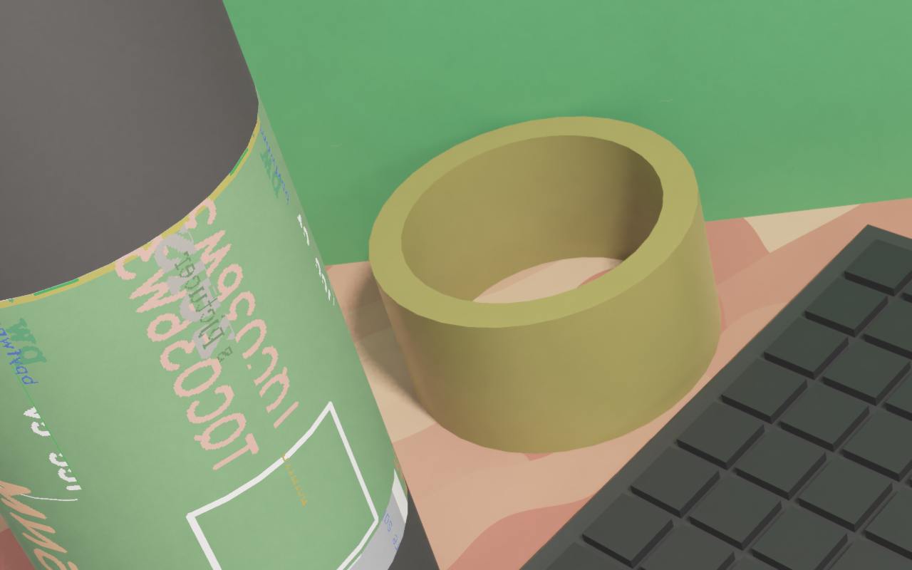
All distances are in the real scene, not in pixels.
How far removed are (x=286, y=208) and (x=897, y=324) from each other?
0.606ft

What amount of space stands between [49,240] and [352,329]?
0.231m

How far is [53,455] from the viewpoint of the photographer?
1.009 ft

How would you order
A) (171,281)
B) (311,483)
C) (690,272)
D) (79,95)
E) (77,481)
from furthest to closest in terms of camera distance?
1. (690,272)
2. (311,483)
3. (77,481)
4. (171,281)
5. (79,95)

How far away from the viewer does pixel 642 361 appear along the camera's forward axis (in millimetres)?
425

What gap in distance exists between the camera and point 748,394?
41.3 cm

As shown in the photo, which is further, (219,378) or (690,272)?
(690,272)

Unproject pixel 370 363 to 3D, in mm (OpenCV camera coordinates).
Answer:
(-27, 24, 487)

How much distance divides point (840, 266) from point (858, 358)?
0.137 feet

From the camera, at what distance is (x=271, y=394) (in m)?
0.319

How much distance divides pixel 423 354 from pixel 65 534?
13.6 cm

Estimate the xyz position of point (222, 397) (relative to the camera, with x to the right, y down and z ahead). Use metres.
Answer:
(-0.046, 0.022, 0.309)

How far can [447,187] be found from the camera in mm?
473

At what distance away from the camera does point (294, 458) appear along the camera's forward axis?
12.95 inches

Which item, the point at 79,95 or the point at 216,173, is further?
the point at 216,173

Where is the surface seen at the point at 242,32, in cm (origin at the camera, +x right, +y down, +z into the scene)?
(-6.5, -7.6, 47.4)

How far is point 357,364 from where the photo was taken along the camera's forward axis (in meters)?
0.356

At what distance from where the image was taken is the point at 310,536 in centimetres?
34.0

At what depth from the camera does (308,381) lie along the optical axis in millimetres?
328

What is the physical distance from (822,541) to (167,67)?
0.635ft

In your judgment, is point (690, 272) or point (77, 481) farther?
point (690, 272)

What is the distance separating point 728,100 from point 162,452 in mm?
230

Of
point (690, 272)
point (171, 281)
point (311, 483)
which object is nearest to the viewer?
point (171, 281)
